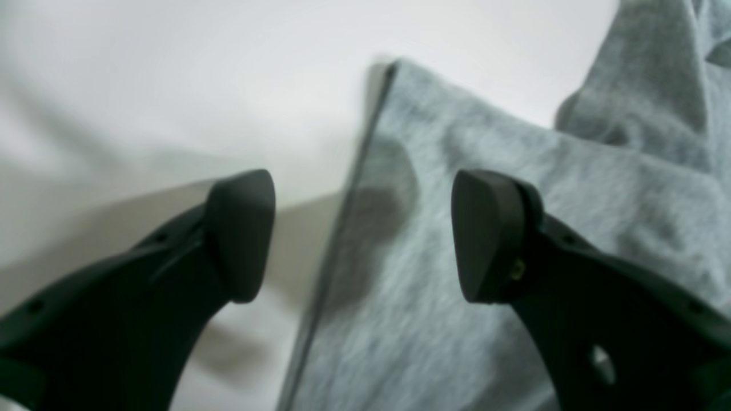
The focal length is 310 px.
lens-to-grey t-shirt at (583, 181) distance (mm) = 160
lens-to-surface at (367, 108) distance (mm) = 123
lens-to-surface at (567, 33) distance (mm) = 149
lens-to-surface at (538, 28) distance (mm) = 144
lens-to-surface at (81, 131) distance (mm) = 98
lens-to-surface at (522, 127) distance (mm) = 146
the grey t-shirt at (583, 181) ↔ the surface at (430, 42) distance (mm) = 106
the surface at (430, 42) camera distance (mm) = 129
